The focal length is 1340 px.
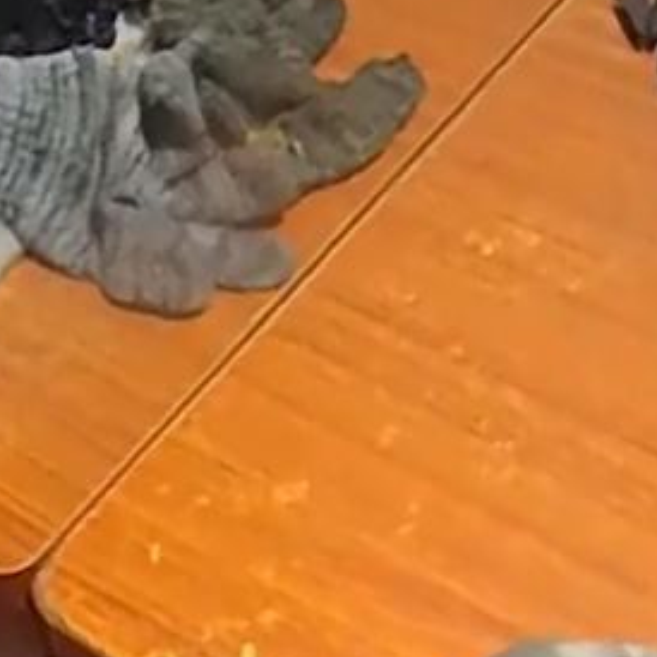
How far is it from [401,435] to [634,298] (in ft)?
0.419

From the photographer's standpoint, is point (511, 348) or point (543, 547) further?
point (511, 348)

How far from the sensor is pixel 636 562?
48.6cm

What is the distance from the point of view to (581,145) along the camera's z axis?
624 millimetres

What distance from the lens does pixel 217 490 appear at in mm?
500

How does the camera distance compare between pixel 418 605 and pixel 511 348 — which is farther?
pixel 511 348

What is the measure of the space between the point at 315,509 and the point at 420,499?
39mm

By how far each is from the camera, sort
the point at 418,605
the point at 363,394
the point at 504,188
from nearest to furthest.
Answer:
the point at 418,605
the point at 363,394
the point at 504,188

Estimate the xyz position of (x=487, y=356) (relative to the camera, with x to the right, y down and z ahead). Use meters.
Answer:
(0.065, 0.011, 0.546)

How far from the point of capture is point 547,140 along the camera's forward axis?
62.7 centimetres

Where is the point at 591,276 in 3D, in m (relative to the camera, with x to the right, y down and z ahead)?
(0.114, -0.022, 0.579)

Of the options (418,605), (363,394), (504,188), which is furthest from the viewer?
(504,188)

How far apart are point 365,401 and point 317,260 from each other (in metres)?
0.078

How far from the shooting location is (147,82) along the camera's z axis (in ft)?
1.862

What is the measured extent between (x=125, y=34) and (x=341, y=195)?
0.166 meters

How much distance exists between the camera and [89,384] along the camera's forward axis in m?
0.525

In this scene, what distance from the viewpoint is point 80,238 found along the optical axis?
0.568 m

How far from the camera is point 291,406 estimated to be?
1.720 ft

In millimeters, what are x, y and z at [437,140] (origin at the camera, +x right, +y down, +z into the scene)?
(52, -89, 632)

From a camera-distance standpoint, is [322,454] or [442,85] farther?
[442,85]

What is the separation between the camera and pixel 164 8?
2.065 feet

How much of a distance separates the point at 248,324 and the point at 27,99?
140 millimetres

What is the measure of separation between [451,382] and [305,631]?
4.87 inches
